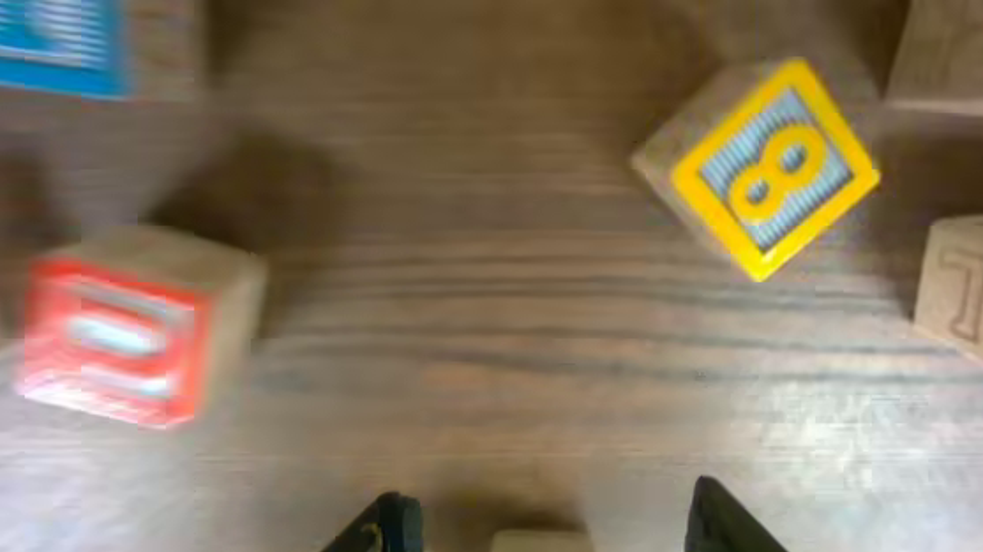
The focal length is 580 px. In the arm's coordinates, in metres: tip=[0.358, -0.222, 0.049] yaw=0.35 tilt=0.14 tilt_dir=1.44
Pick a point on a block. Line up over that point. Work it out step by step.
Block: at (147, 293)
Going straight down, the gripper lands at: (516, 373)
Offset right in the image ≈ -0.070 m
Offset up in the image ≈ 0.032 m
Image right, in the arm's axes = (cos(yaw), sin(yaw)) = (cos(0.35), sin(0.35)) = (0.939, 0.343)
Image up, in the arm's axes = (-sin(yaw), cos(yaw)) = (-0.343, 0.939)
Move = offset right · image right + offset up · image up = -0.070 · (0.939, 0.343) + 0.032 · (-0.343, 0.939) = (-0.077, 0.006) m
Goal = tip + move = (0.358, -0.222) + (-0.077, 0.006) = (0.281, -0.216) m
Distance to move = √((-0.077)² + 0.006²) = 0.077 m
Lined up already (within 0.02 m)? 0.077 ≥ 0.02, so no
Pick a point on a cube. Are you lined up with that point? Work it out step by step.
Cube: at (754, 164)
Going straight down, the gripper lands at: (516, 373)
Offset right in the image ≈ 0.043 m
Offset up in the image ≈ 0.056 m
Image right, in the arm's axes = (cos(yaw), sin(yaw)) = (cos(0.35), sin(0.35)) = (0.939, 0.343)
Image up, in the arm's axes = (-sin(yaw), cos(yaw)) = (-0.343, 0.939)
Move = offset right · image right + offset up · image up = 0.043 · (0.939, 0.343) + 0.056 · (-0.343, 0.939) = (0.021, 0.067) m
Goal = tip + move = (0.358, -0.222) + (0.021, 0.067) = (0.379, -0.155) m
Distance to move = √(0.021² + 0.067²) = 0.070 m
Lined up (within 0.02 m)? 0.070 ≥ 0.02, so no
